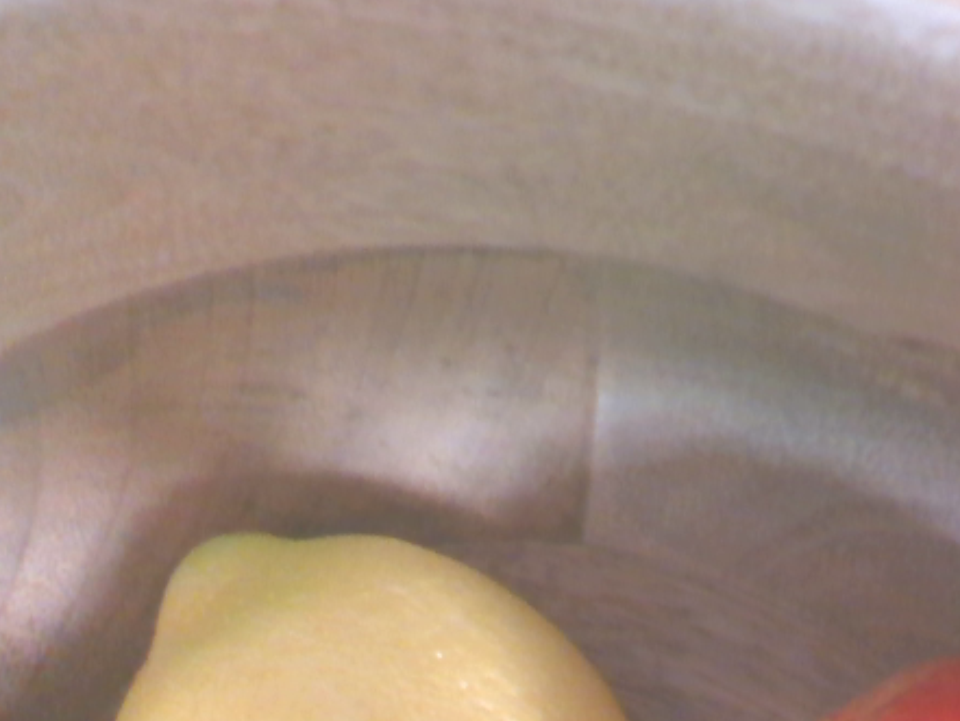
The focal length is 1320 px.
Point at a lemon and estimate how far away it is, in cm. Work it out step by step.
Position in the image: (368, 689)
Opposite edges: (140, 670), (593, 670)
Size in pixels = 593 − 140 = 453 px
Physical size ≈ 6.0 cm
Depth = focal length × physical size / size in pixels = 1320 × 6.0 / 453 = 17.5 cm
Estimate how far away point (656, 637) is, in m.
0.199
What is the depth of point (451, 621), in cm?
17.3
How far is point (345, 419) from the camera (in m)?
0.187
